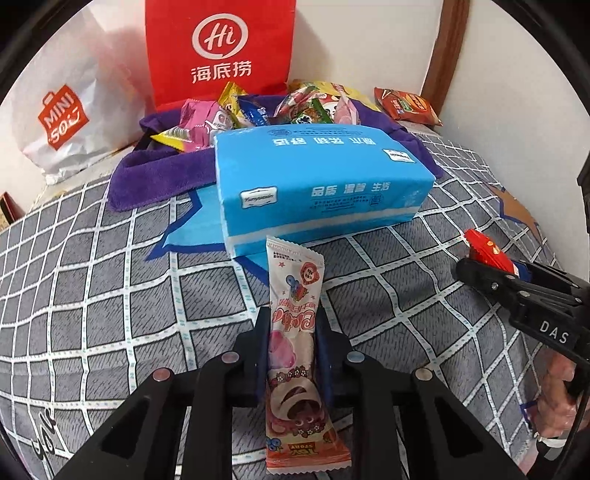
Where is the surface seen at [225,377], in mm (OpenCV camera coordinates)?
(-22, 40, 66)

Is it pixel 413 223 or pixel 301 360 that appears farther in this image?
pixel 413 223

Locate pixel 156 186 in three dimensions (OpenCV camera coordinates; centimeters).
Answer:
(-11.8, -6.2, 16.8)

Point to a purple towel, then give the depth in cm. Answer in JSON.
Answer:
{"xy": [162, 177], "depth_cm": 16.4}

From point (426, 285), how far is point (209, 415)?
0.157 metres

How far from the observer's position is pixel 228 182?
11.1cm

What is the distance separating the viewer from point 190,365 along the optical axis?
102mm

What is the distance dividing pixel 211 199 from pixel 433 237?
201 millimetres

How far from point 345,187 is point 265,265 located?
0.070 m

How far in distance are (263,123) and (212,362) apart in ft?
0.868

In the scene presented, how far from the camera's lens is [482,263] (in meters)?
0.119

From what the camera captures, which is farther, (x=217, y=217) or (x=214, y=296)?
(x=217, y=217)

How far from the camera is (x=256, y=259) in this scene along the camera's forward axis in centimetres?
14.9

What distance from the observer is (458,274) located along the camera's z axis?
0.456ft

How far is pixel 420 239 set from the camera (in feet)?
0.567

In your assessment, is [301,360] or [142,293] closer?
[301,360]

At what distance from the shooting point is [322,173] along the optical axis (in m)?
0.120

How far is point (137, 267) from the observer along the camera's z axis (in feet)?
0.454
